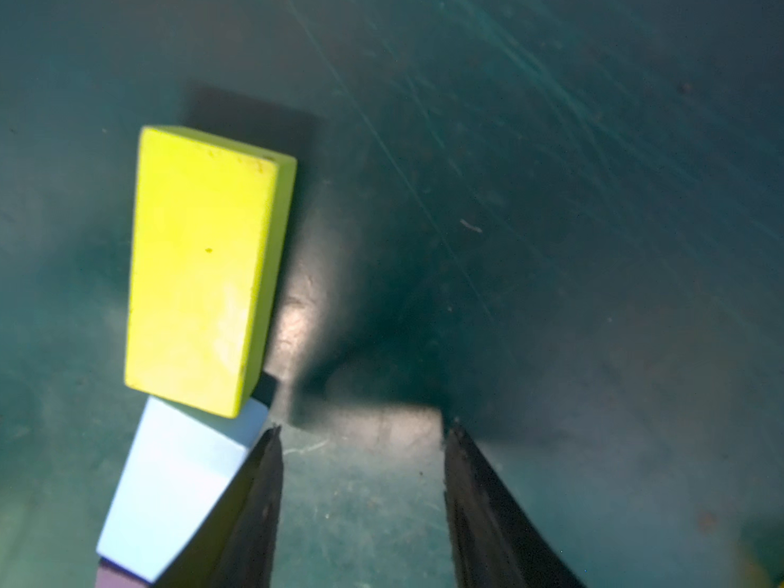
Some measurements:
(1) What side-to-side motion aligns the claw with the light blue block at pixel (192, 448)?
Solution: 4.1 centimeters left
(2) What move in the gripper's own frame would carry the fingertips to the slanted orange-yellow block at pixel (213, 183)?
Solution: 2.9 centimeters left, 6.8 centimeters up, 0.8 centimeters forward
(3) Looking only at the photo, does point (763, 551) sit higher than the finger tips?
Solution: no
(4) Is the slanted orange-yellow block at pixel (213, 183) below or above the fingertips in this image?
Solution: above
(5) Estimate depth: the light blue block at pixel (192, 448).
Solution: 8.8 centimeters
